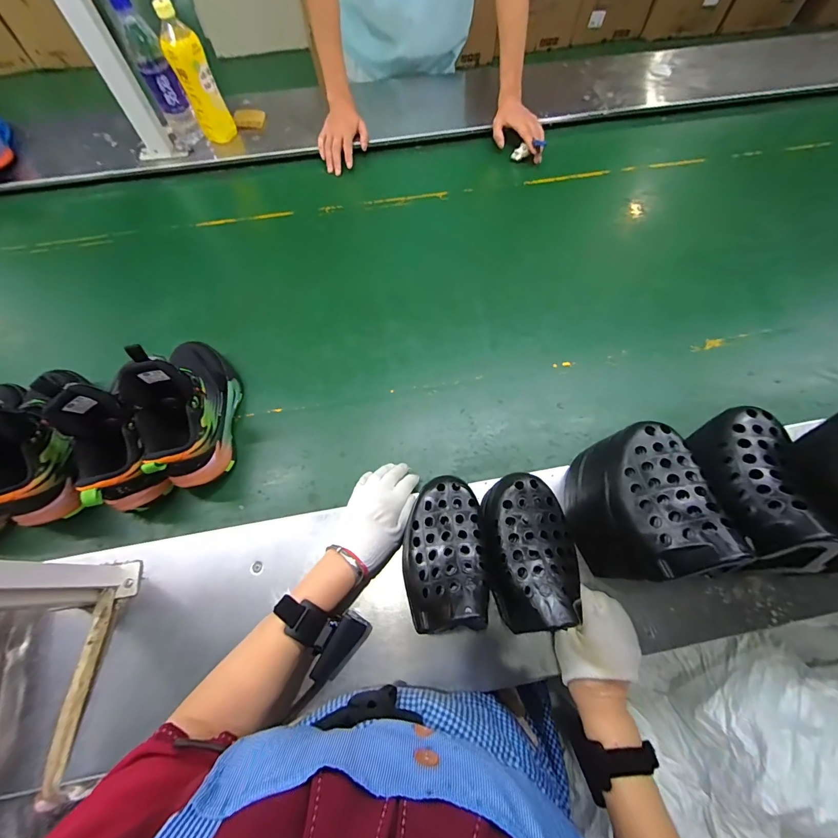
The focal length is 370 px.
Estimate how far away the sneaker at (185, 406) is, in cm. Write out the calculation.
Opposite edges: (185, 342), (185, 488)
Actual span parallel to the image plane ~ 20.5 cm
Apparent span = 488 - 342 = 146 px
Distance from the camera = focal length * actual span / apparent span = 370 * 20.5 / 146 = 52.0 cm
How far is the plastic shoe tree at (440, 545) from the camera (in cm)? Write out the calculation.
Opposite edges: (433, 478), (450, 631)
Actual span parallel to the image plane ~ 15.1 cm
Apparent span = sqrt((450 - 433)**2 + (631 - 478)**2) = 154 px
Distance from the camera = focal length * actual span / apparent span = 370 * 15.1 / 154 = 36.3 cm
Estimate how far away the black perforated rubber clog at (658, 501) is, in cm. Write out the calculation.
Opposite edges: (629, 425), (722, 571)
Actual span parallel to the image plane ~ 19.3 cm
Apparent span = sqrt((722 - 629)**2 + (571 - 425)**2) = 173 px
Distance from the camera = focal length * actual span / apparent span = 370 * 19.3 / 173 = 41.3 cm
